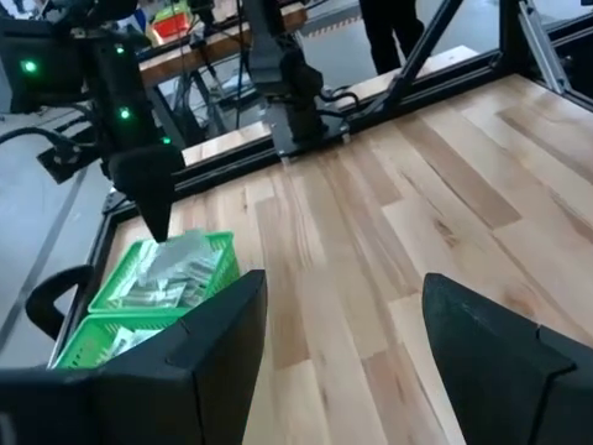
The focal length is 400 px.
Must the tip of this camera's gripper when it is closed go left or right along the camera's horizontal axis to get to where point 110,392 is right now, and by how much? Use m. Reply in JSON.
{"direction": "left", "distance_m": 0.032}

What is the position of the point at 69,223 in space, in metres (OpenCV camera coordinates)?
(-1.489, 0.004, 2.690)

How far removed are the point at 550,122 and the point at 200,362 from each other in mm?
611

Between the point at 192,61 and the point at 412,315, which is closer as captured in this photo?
the point at 412,315

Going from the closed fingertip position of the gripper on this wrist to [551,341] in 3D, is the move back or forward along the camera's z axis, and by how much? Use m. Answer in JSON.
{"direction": "back", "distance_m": 0.043}

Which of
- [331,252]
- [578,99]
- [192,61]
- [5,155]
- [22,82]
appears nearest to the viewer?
[22,82]

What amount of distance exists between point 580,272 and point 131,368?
41.5 cm

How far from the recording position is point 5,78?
1.048ft

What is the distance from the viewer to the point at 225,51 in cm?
156.4

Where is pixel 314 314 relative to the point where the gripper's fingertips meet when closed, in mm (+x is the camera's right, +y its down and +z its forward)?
(4, 77, 314)

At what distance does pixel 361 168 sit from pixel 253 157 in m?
0.199

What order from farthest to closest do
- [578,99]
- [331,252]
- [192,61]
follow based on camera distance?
[192,61] > [578,99] > [331,252]

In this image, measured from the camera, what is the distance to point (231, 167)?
0.686 metres

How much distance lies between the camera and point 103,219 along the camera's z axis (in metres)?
0.687

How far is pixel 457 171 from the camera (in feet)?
1.698

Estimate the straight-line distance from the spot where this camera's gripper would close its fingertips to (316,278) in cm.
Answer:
35.3

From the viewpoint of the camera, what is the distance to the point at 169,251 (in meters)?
0.492

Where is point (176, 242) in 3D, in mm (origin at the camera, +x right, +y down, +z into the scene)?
(-148, 25, 500)

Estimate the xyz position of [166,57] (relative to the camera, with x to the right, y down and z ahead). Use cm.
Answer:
(-50.3, -63.8, 157.1)

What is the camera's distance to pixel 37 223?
284.0 cm

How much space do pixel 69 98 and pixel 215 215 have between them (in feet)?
0.952

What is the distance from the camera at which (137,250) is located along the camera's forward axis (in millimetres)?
519

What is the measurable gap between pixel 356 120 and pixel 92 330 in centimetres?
48.1

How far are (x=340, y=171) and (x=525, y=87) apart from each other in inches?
12.76

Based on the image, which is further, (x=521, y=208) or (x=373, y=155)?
(x=373, y=155)

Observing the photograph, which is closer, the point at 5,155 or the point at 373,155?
the point at 373,155

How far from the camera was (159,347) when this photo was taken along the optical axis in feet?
0.214
